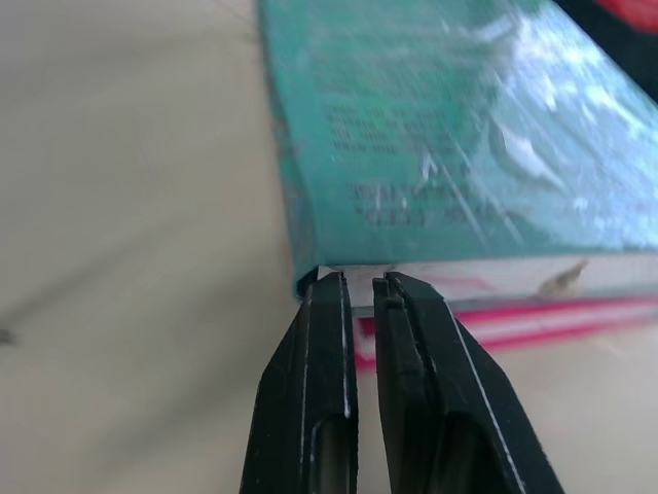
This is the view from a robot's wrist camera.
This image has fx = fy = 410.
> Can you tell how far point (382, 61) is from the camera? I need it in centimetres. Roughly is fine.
~16 centimetres
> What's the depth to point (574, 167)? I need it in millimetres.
~138 millimetres
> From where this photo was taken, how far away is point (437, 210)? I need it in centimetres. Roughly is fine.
~12 centimetres
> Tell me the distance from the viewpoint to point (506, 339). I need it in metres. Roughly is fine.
~0.13 metres
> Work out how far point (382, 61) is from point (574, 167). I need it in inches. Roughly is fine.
~3 inches
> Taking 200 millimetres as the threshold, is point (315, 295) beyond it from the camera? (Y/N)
N
